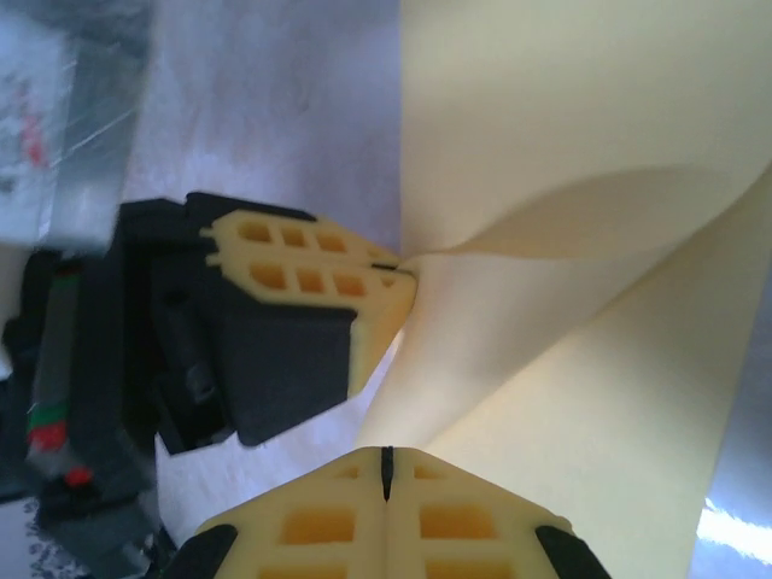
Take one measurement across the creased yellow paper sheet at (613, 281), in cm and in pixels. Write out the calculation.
True span ≈ 8.9 cm
Opposite edges: (407, 261), (757, 295)
Span in pixels = √((757 - 407)² + (295 - 261)²) = 352 px
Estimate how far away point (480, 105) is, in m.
0.131
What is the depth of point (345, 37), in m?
0.174
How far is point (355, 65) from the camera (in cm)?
17.1
